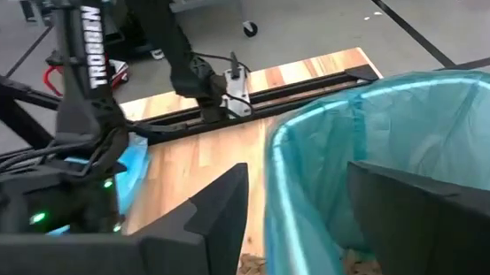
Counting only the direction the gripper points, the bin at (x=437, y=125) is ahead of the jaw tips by 125 mm.
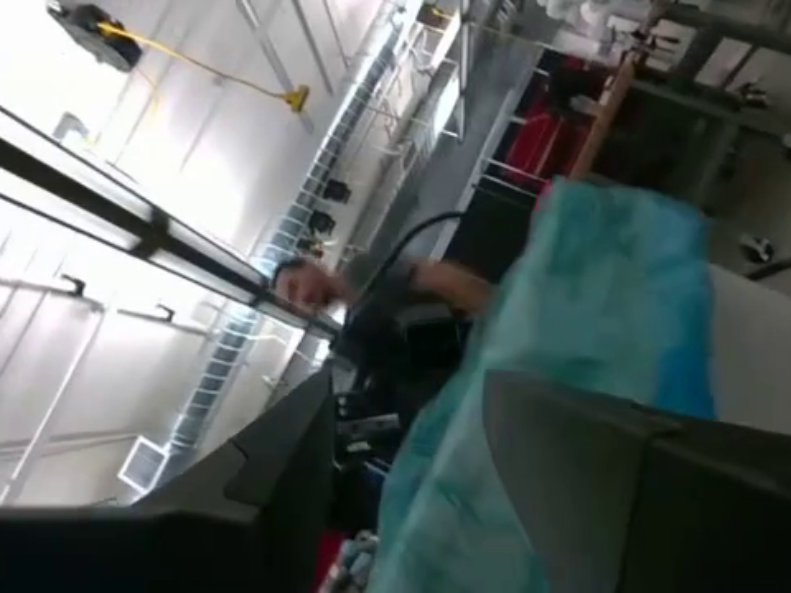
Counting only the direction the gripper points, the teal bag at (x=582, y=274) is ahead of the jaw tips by 46 mm.
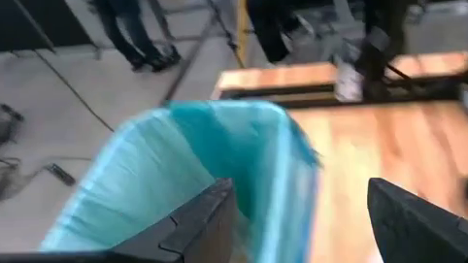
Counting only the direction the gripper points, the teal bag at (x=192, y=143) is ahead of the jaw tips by 230 mm.
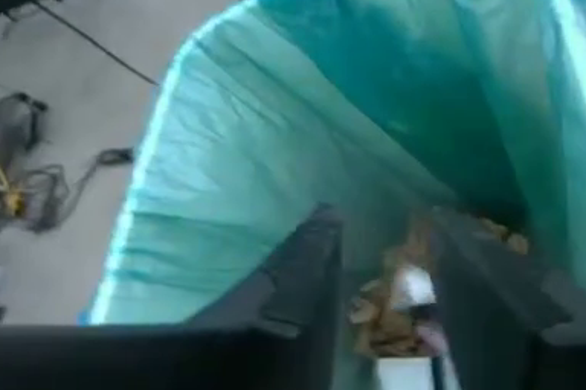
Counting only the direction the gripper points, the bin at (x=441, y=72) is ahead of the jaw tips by 153 mm.
